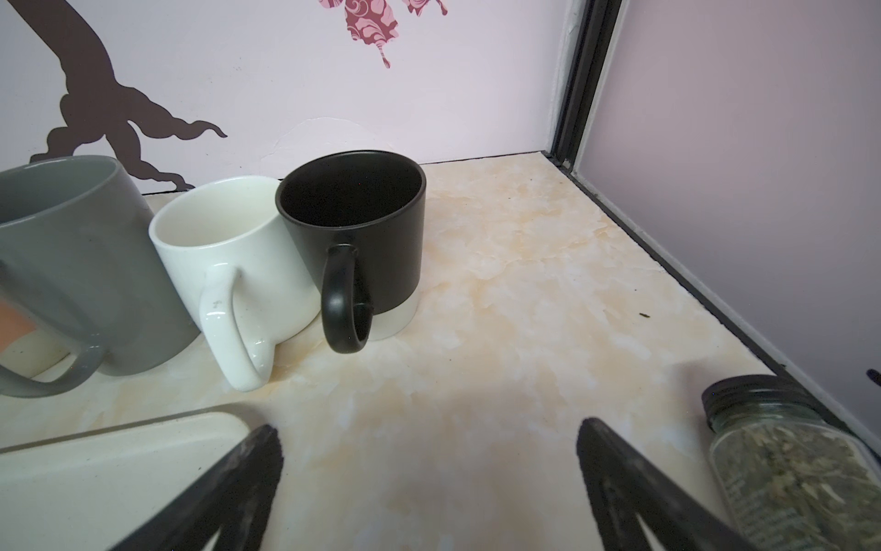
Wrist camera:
Suppose a half-photo thumbnail must include the mug handle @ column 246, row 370. Which half, left or right, should it show?
=> left
Suppose the mug handle gets flicked horizontally so it crosses the whole picture before leaving. Does it go right or left?
=> right
